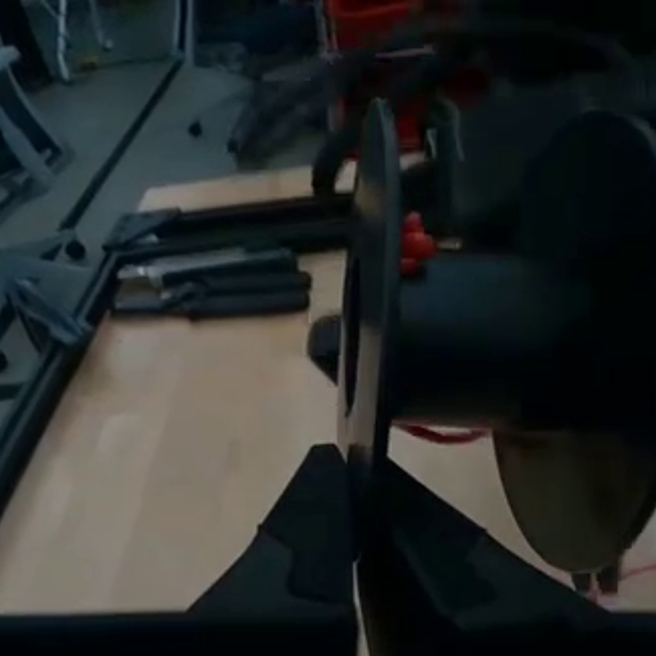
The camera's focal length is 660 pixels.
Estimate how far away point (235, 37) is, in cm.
266.3
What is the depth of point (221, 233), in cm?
57.5
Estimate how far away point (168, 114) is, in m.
3.445
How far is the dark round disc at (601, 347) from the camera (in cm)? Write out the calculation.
Physical size: about 7.3 cm
Opposite edges: (578, 572), (626, 118)
Size in the image = sqrt((626 - 578)^2 + (572 - 118)^2) = 457 px
Distance from the camera = focal length * physical size / size in the image = 660 * 7.3 / 457 = 10.5 cm
